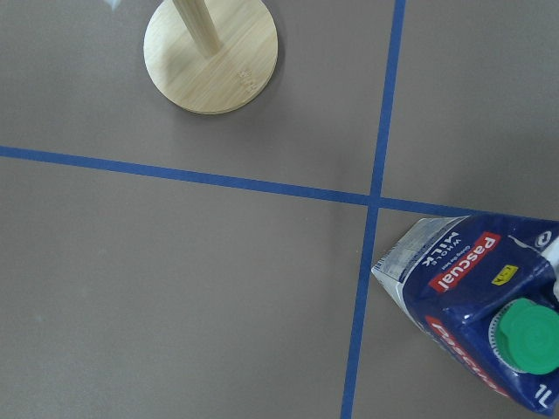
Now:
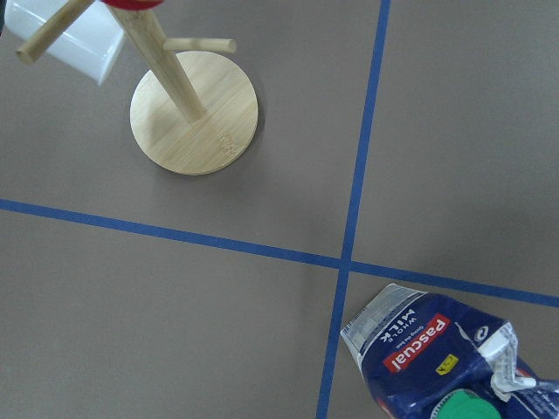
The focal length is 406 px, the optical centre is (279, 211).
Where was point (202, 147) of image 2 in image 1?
[221, 84]
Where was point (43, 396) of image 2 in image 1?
[76, 343]
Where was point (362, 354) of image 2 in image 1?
[401, 282]
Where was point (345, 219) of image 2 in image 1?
[373, 154]
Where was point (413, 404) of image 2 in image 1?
[471, 315]
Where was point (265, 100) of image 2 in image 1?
[285, 32]
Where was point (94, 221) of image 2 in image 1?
[114, 166]
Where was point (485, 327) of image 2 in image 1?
[547, 233]
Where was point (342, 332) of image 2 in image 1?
[374, 269]
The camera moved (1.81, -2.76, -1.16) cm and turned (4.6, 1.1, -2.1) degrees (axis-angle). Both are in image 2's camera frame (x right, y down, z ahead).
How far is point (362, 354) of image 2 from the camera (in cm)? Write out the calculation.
Match in image 1: (401, 282)
Lens distortion: small
Without the rotation = (401, 282) rotated by (-4.6, -1.1, 2.1) degrees = (391, 320)
Disparity in y = 320 - 354 = -34 px
Pixels from centre = 320 - 211 = 109 px
Depth = (focal length · move down - pixels from centre · move ahead) / disparity = (406 · (-2.76) - 109 · (-1.16)) / (-34) = (-1120.56 - (-126.44)) / (-34) = -994.12 / (-34) = 29.2 cm
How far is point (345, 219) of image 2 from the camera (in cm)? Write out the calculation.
Match in image 1: (373, 154)
Lens distortion: small
Without the rotation = (373, 154) rotated by (-4.6, -1.1, 2.1) degrees = (366, 190)
Disparity in y = 190 - 219 = -29 px
Pixels from centre = 190 - 211 = -21 px
Depth = (focal length · move down - pixels from centre · move ahead) / disparity = (406 · (-2.76) - (-21) · (-1.16)) / (-29) = (-1120.56 - 24.36) / (-29) = -1144.92 / (-29) = 39.5 cm
